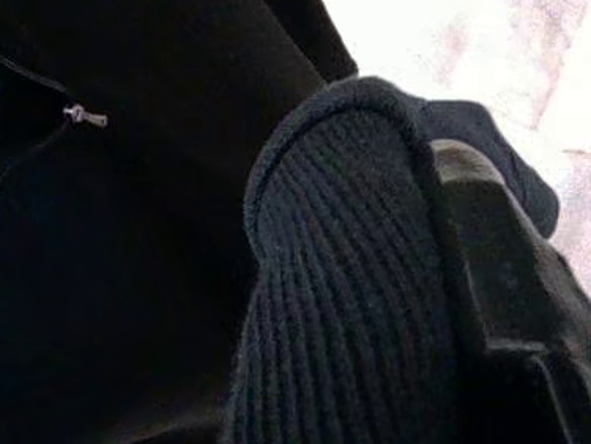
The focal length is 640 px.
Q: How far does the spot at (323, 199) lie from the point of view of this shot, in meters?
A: Roughly 0.069m
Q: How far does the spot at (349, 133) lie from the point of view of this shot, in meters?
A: Roughly 0.077m
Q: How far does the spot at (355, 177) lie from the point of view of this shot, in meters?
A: Roughly 0.071m
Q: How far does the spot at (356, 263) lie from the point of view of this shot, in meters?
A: Roughly 0.063m
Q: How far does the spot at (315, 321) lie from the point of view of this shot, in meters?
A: Roughly 0.062m
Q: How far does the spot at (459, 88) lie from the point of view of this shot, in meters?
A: Roughly 0.676m
